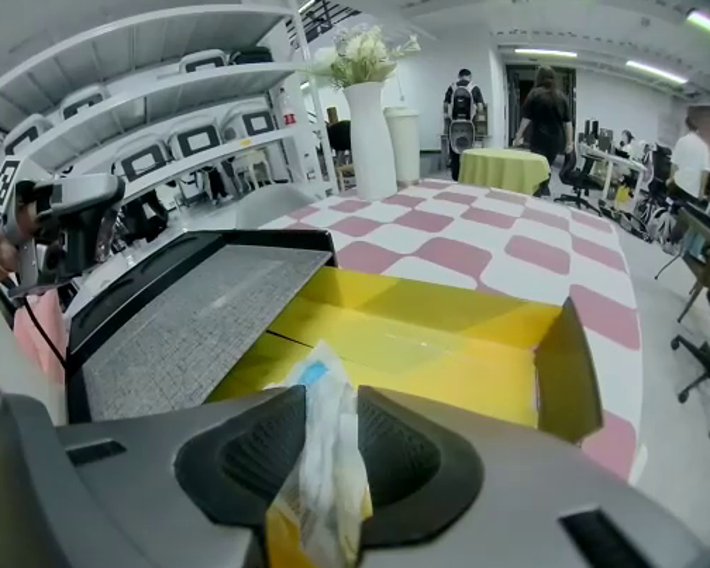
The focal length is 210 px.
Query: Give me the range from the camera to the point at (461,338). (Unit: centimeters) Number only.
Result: 15.6
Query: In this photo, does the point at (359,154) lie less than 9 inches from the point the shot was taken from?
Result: no
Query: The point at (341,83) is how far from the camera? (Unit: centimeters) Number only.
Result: 33.0
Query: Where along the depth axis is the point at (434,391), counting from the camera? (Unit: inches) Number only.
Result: 5.1
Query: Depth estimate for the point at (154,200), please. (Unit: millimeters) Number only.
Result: 1582
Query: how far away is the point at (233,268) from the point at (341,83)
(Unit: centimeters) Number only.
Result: 42.9
